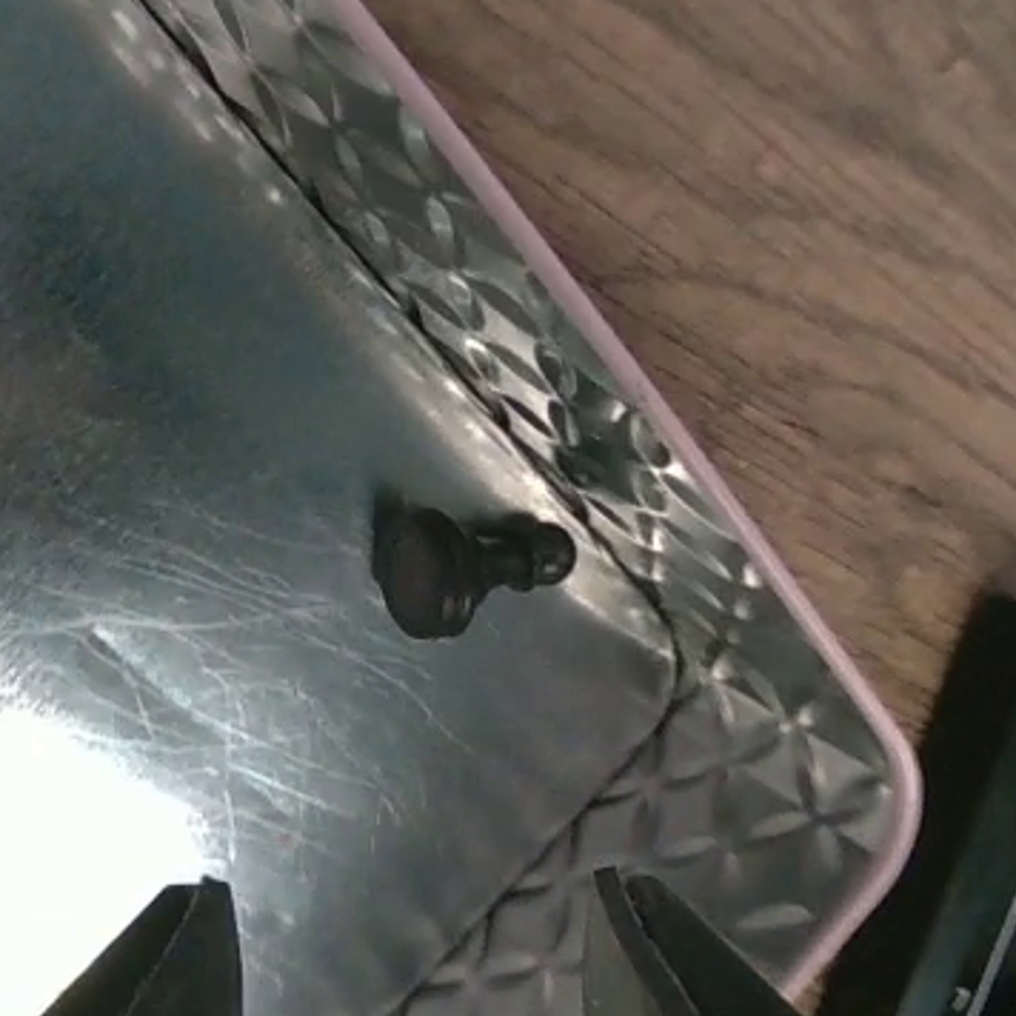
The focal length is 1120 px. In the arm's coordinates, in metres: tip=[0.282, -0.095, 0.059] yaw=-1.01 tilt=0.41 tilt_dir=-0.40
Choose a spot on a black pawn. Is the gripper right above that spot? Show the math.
Black pawn: at (438, 569)
Spot straight below the gripper: (281, 741)
Gap right in the image ≈ 0.020 m
Gap up in the image ≈ 0.022 m
Image right, in the arm's axes = (cos(yaw), sin(yaw)) = (cos(-1.01), sin(-1.01)) = (0.532, -0.847)
Image up, in the arm's axes = (-sin(yaw), cos(yaw)) = (0.847, 0.532)
Move = gap right × image right + gap up × image up = 0.020 × (0.532, -0.847) + 0.022 × (0.847, 0.532) = (0.029, -0.005) m
Goal = tip + move = (0.282, -0.095) + (0.029, -0.005) = (0.311, -0.100) m
Distance to move = √(0.029² + (-0.005)²) = 0.029 m
Lined up (within 0.02 m)? 0.029 ≥ 0.02, so no
